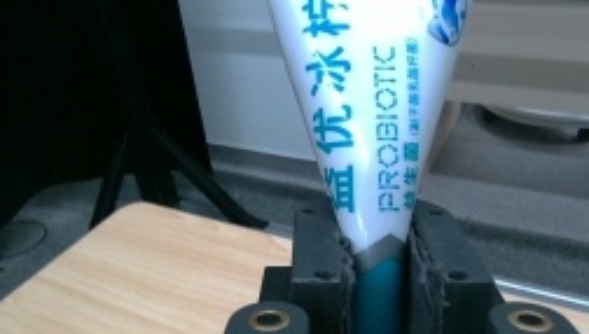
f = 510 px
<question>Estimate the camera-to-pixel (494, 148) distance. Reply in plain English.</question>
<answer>It's 1.8 m away.</answer>
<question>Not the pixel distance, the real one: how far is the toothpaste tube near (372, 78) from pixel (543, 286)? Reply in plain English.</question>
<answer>Best guess: 1.3 m.</answer>
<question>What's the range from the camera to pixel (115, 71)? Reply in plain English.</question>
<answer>I'd estimate 1.4 m.</answer>
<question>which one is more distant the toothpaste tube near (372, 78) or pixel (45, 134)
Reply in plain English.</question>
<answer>Pixel (45, 134), by depth.</answer>
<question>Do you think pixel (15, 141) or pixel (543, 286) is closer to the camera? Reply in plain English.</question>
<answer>That would be pixel (543, 286).</answer>
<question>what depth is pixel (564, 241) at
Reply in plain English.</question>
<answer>Approximately 1.4 m.</answer>
